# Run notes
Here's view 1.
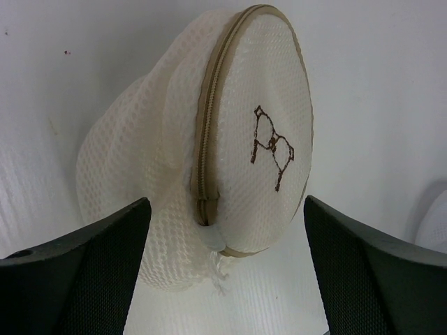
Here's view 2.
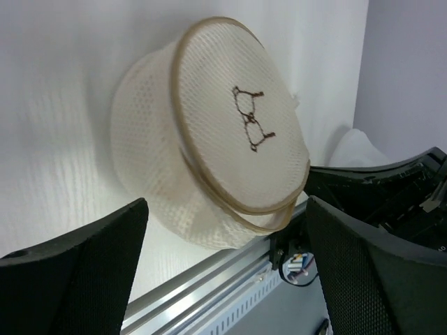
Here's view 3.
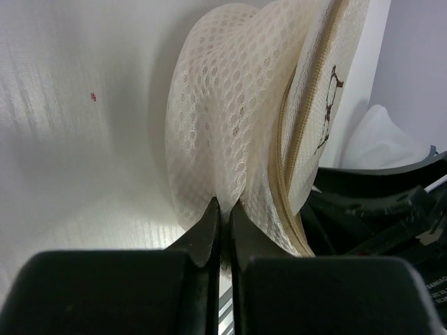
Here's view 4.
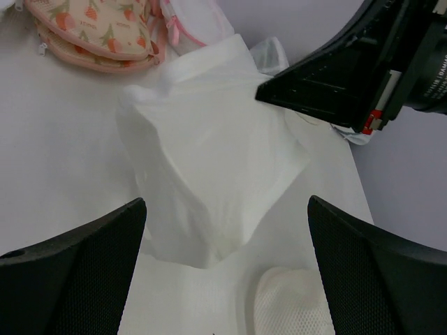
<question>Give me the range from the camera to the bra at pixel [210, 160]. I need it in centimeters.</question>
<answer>22.5</answer>
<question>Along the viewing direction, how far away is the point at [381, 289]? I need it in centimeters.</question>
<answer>7.7</answer>
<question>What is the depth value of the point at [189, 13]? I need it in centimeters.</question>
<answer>53.3</answer>
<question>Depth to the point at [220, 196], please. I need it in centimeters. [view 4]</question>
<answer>22.3</answer>
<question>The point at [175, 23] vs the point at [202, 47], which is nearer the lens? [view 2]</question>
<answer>point at [202, 47]</answer>
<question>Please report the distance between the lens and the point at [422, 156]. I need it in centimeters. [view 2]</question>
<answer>20.2</answer>
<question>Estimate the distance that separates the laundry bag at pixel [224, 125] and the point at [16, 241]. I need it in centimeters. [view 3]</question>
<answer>9.9</answer>
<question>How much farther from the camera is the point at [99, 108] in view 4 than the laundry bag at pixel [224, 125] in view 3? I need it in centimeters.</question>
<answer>29.9</answer>
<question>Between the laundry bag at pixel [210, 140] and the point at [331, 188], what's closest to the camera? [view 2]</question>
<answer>laundry bag at pixel [210, 140]</answer>
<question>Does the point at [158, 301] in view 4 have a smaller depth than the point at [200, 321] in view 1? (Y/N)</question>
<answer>N.</answer>
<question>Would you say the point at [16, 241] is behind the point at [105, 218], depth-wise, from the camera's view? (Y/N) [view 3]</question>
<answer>N.</answer>
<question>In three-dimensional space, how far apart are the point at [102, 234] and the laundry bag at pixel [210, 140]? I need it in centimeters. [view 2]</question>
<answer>11.0</answer>
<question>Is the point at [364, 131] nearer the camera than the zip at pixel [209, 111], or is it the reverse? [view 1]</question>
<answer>zip at pixel [209, 111]</answer>
